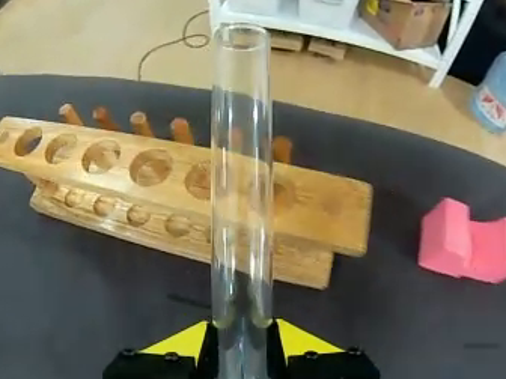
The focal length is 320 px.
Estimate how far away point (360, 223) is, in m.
0.136
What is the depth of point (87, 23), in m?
1.658
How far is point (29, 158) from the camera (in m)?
0.152
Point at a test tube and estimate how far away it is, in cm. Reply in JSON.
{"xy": [238, 206], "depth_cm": 10.7}
